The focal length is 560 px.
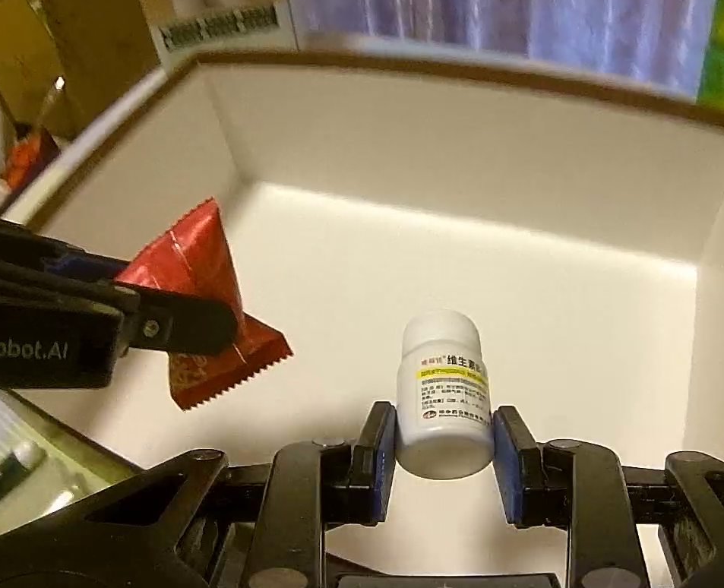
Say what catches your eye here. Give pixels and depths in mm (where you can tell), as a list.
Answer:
- small white pill bottle (446,392): 126 mm
- packet (203,289)

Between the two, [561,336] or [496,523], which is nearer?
[496,523]

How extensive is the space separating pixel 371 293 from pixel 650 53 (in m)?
1.184

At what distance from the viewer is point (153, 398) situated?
0.324m

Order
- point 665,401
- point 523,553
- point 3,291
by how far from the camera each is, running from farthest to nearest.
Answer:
point 665,401 > point 523,553 > point 3,291

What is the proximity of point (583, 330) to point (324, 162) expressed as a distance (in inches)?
7.91

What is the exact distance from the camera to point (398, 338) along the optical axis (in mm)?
323

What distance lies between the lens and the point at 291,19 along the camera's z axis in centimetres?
46.1

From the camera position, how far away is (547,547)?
234 mm

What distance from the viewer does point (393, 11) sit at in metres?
1.362

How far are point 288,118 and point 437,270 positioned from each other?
140 mm

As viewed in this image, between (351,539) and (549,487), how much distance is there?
190 millimetres

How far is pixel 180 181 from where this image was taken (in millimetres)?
369

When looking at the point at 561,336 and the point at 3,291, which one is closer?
the point at 3,291

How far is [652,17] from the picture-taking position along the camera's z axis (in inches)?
42.02

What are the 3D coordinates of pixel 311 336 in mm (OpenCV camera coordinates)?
(-30, 25, 333)

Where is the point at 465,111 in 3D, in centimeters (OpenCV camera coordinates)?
(5.6, -10.2, 30.2)

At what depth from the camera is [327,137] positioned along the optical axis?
361mm
